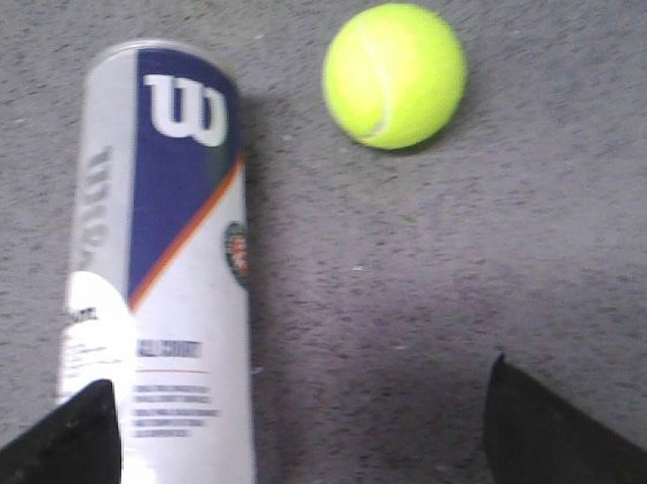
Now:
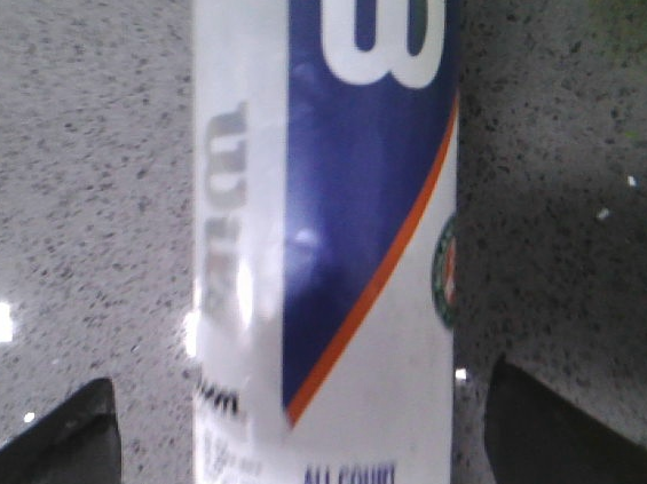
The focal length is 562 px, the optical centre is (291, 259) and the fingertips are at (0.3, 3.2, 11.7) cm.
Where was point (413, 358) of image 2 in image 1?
[212, 284]
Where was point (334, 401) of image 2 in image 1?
[160, 299]
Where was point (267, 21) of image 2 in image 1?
[124, 106]
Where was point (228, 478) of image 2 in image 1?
[84, 360]
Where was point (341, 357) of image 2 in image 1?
[164, 274]
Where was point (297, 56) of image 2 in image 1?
[139, 121]
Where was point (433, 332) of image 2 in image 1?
[225, 274]
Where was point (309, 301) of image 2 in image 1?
[144, 242]
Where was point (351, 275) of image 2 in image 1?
[169, 229]
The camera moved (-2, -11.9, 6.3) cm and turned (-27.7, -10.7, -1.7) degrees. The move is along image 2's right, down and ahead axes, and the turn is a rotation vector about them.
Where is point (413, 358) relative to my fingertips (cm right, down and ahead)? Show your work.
Same point in image 1: (212, 284)
Lens distortion: small
Without the rotation = (212, 284) rotated by (27.7, 10.7, 1.7) degrees = (321, -6)
Disparity in y = -6 - 358 = -364 px
Pixels from centre = -6 - 259 = -265 px
Depth = (focal length × move down - pixels from centre × move ahead) / disparity = (562 × (-11.9) - (-265) × 6.3) / (-364) = (-6687.8 - (-1669.5)) / (-364) = -5018.3 / (-364) = 13.8 cm
Right of the camera = (x - centre x) × depth / focal length = (413 - 291) × 13.8 / 562 = 3.0 cm
Down from the camera = (y - centre y) × depth / focal length = (358 - 259) × 13.8 / 562 = 2.4 cm
Offset = (right, down, depth) - fingertips = (3.0, 2.4, 13.8) - (0.3, 3.2, 11.7) = (2.7, -0.8, 2.1) cm
Between the fingers? no
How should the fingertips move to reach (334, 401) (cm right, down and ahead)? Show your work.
Same point in image 1: (160, 299)
Lens distortion: small
Without the rotation = (160, 299) rotated by (27.7, 10.7, 1.7) degrees = (266, 12)
Disparity in y = 12 - 401 = -389 px
Pixels from centre = 12 - 259 = -247 px
Depth = (focal length × move down - pixels from centre × move ahead) / disparity = (562 × (-11.9) - (-247) × 6.3) / (-389) = (-6687.8 - (-1556.1)) / (-389) = -5131.7 / (-389) = 13.2 cm
Right of the camera = (x - centre x) × depth / focal length = (334 - 291) × 13.2 / 562 = 1.0 cm
Down from the camera = (y - centre y) × depth / focal length = (401 - 259) × 13.2 / 562 = 3.3 cm
Offset = (right, down, depth) - fingertips = (1.0, 3.3, 13.2) - (0.3, 3.2, 11.7) = (0.7, 0.1, 1.5) cm
Between the fingers? maybe
